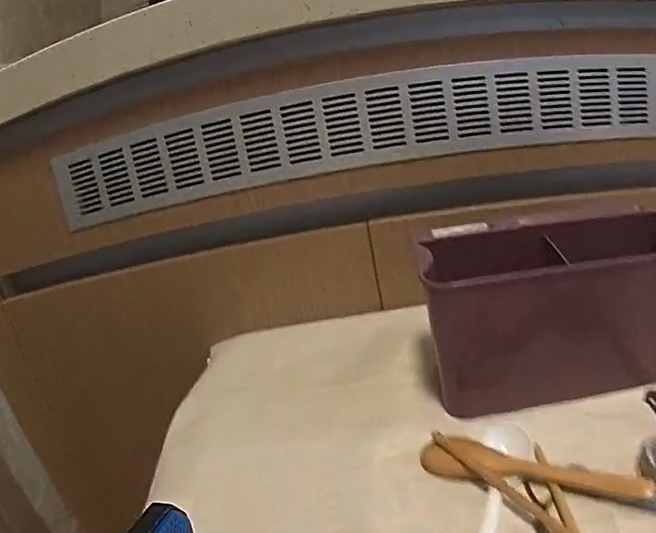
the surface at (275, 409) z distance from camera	0.431m
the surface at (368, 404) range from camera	0.408m
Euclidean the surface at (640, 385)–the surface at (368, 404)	0.201m
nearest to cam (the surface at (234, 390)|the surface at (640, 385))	The surface at (640, 385)
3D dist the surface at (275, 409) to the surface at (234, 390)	0.054m
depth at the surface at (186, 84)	0.495m
